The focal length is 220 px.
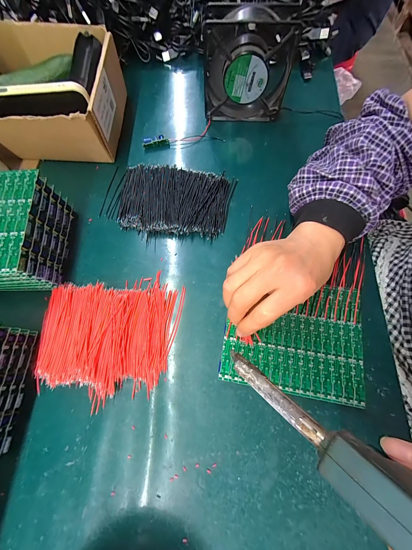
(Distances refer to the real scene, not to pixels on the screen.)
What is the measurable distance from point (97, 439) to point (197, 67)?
60.7cm

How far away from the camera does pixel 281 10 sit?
0.871 feet

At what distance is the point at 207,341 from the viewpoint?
0.859ft

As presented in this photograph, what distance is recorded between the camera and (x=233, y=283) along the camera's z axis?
0.683ft

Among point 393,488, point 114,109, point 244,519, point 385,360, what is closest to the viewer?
point 393,488

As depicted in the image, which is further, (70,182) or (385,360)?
(70,182)

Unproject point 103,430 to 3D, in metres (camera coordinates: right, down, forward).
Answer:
(-0.111, 0.168, 0.235)

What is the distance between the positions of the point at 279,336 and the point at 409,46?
7.685ft

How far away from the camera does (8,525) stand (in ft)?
0.694

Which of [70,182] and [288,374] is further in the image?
[70,182]

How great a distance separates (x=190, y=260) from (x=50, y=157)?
11.24 inches

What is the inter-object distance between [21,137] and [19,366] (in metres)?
0.302

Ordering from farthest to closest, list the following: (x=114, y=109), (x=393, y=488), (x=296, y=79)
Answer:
(x=296, y=79) > (x=114, y=109) > (x=393, y=488)

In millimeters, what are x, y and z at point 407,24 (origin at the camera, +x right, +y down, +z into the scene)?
(1297, -1615, 1399)

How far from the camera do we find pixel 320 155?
0.282 meters

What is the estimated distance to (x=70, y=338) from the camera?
0.804ft

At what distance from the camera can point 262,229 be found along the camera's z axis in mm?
305

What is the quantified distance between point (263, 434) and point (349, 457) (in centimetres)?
12.4

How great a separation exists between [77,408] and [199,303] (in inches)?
7.04

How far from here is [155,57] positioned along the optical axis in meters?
0.395

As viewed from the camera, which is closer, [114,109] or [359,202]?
[359,202]

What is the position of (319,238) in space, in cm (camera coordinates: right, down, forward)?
(12.0, -3.8, 22.9)

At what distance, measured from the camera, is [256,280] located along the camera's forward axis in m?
0.198
